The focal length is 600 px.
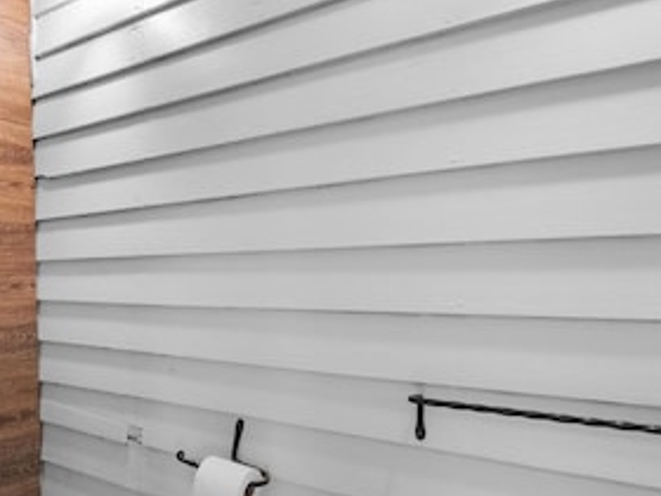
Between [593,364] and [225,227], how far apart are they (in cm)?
89

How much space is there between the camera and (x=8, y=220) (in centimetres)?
186

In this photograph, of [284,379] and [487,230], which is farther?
[284,379]

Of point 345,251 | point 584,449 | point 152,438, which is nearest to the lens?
point 584,449

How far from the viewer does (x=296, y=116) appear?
1395 millimetres

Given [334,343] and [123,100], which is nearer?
[334,343]

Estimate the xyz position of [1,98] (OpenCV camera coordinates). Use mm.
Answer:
(-1037, -466, 1845)

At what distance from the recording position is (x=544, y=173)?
44.4 inches

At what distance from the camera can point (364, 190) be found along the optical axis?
1.32 m

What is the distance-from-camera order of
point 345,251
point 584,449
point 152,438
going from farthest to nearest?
point 152,438 > point 345,251 > point 584,449

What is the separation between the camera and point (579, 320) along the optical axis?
1.10 metres

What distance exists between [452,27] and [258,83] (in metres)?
0.49

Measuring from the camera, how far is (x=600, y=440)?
107 centimetres

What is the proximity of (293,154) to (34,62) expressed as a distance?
110cm

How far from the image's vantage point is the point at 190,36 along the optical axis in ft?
5.13

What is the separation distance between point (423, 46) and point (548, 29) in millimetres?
240

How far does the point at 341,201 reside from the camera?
4.43ft

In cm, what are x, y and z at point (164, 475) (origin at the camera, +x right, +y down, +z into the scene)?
(-47, 64, 164)

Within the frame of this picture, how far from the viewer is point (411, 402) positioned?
1.26 meters

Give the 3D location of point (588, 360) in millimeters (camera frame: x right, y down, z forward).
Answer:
(450, 200, 1083)

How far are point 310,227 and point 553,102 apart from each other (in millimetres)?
563

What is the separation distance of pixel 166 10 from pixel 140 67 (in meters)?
0.17

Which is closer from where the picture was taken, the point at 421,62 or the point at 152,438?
the point at 421,62
